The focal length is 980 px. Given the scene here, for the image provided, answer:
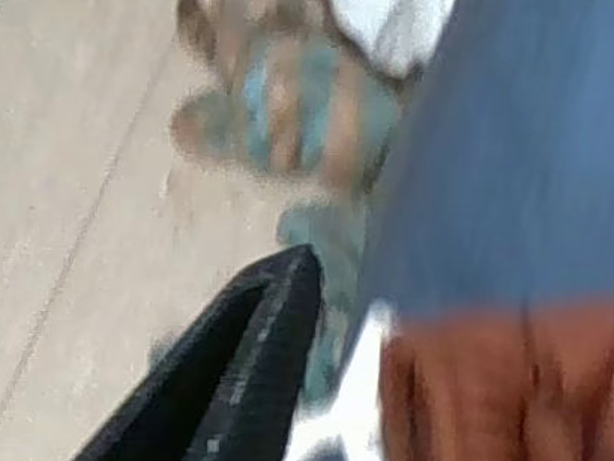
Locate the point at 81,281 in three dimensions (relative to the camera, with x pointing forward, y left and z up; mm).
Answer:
(930, 190, -48)

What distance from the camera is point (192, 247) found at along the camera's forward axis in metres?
0.950

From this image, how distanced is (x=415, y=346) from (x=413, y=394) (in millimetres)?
15

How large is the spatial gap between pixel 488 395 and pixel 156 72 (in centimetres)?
75.0

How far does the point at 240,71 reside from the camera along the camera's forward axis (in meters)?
0.977

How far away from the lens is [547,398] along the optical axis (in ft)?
0.928

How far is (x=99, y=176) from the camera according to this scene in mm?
957

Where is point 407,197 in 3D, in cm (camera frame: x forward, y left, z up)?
(37.3, -3.9, 1.2)

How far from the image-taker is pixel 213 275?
0.943 m

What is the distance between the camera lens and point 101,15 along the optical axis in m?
0.996

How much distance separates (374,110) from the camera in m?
0.939

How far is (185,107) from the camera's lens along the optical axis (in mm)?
990

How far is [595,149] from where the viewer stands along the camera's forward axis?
32.3 centimetres

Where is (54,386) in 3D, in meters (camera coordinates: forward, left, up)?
(0.901, 0.208, -0.137)
